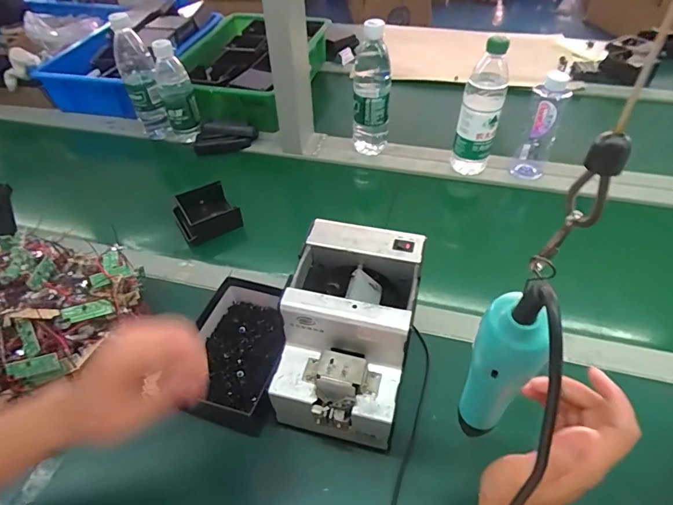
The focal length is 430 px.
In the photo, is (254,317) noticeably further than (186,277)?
No

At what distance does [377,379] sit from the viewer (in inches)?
16.59

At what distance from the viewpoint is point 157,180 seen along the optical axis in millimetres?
979

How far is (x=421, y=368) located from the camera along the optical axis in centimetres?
51.7

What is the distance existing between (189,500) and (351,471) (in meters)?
0.164

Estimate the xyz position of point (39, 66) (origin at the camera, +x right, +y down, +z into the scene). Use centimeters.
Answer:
(-64.3, -40.2, 93.9)

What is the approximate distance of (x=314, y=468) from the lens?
0.445 meters

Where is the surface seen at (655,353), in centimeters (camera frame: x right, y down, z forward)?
(38.9, 12.3, 52.8)

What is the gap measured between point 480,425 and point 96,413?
29.0 cm

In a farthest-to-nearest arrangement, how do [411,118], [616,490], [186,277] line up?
[411,118], [186,277], [616,490]

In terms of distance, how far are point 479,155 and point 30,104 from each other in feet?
3.243

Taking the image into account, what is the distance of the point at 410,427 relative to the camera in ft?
1.524

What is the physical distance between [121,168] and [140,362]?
0.824 metres

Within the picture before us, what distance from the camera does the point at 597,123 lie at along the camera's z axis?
1.070 metres

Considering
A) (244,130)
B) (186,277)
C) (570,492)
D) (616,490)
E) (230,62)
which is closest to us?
(570,492)

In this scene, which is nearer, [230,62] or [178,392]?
[178,392]

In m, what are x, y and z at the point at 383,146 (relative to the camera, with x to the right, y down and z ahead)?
(0.090, -0.205, 0.841)

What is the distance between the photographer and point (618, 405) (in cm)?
30.7

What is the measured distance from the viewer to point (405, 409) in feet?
1.572

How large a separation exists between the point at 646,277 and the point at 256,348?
2.975 feet

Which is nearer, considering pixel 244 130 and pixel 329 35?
pixel 244 130

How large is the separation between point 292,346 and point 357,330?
81 millimetres

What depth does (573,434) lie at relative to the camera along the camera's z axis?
285 mm
